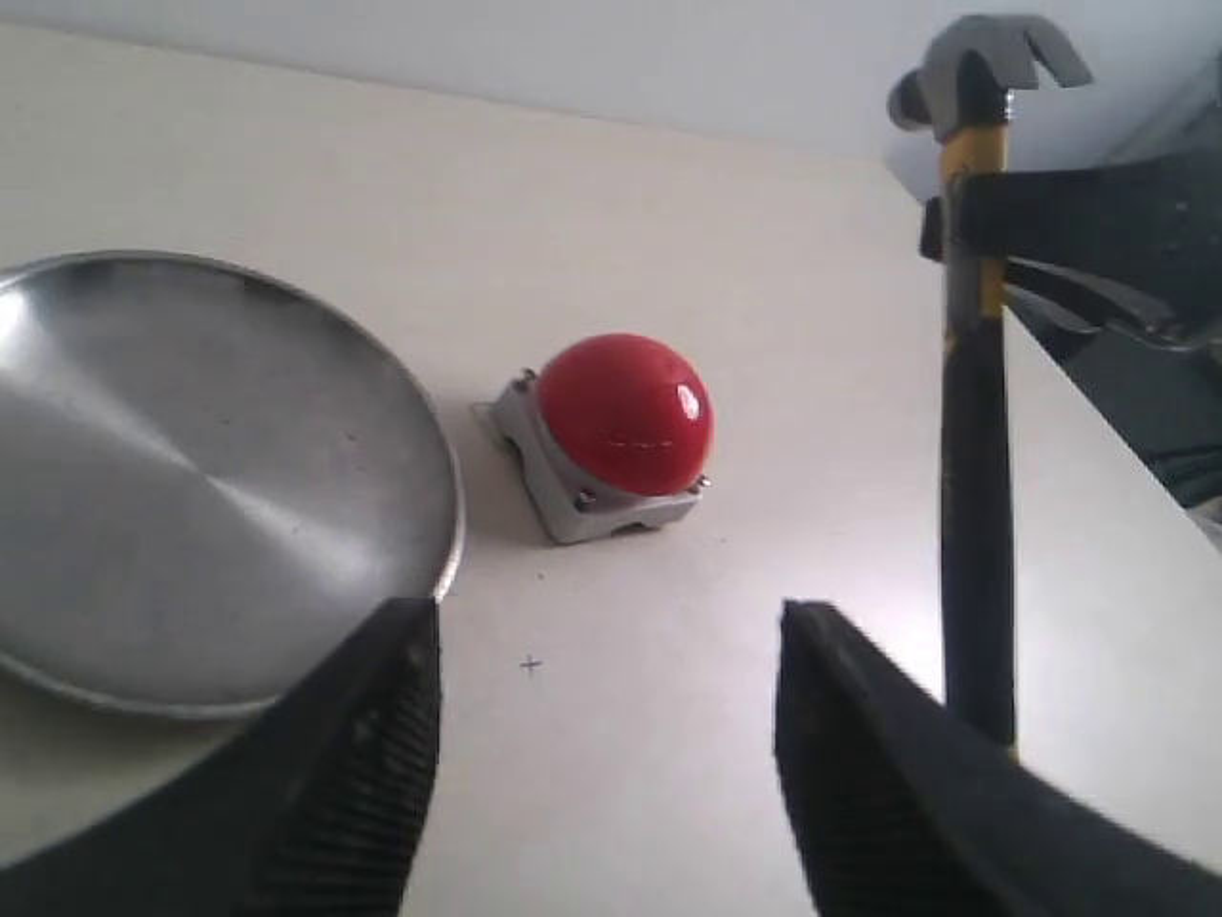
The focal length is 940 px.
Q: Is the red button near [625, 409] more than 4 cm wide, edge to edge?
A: Yes
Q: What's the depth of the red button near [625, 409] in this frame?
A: About 41.4 cm
